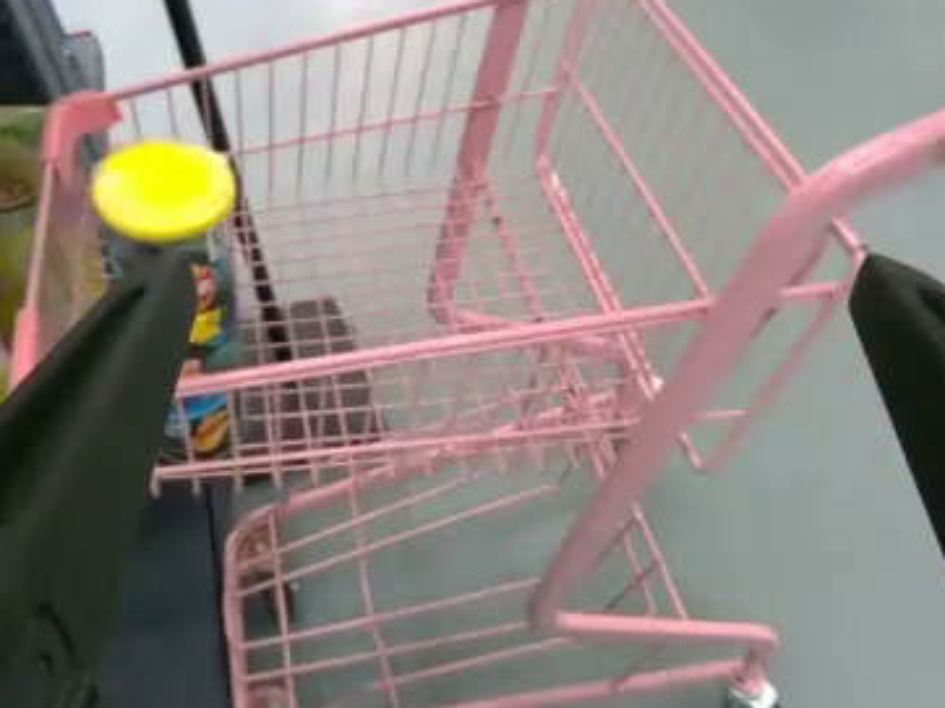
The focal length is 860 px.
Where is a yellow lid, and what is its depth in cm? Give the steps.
Position in the image: (163, 184)
Edge pixels: (92, 192), (236, 192)
Size in pixels = 236 − 92 = 144 px
Actual size ≈ 6.8 cm
Depth = focal length × actual size / size in pixels = 860 × 6.8 / 144 = 40.6 cm
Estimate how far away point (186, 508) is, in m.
1.047
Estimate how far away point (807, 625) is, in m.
1.108
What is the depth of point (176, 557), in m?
1.016
